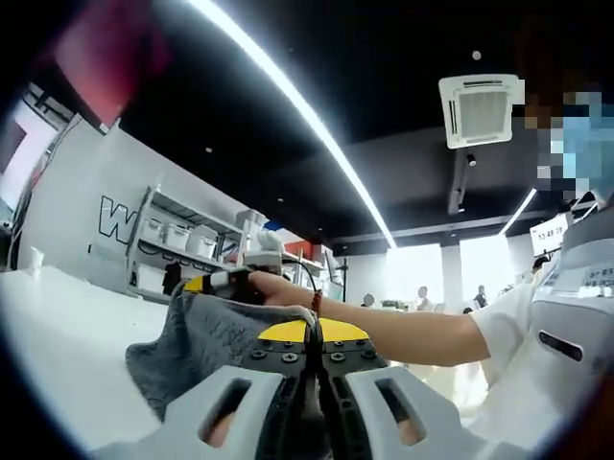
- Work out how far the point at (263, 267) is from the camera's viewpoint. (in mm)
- Maybe 320 mm.
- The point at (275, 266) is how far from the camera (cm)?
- The point at (275, 266) sits about 32.5 cm away.
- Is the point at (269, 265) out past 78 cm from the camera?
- no
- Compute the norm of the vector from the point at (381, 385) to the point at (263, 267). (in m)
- I'd say 0.288 m.
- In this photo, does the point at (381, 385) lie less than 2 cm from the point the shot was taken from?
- no
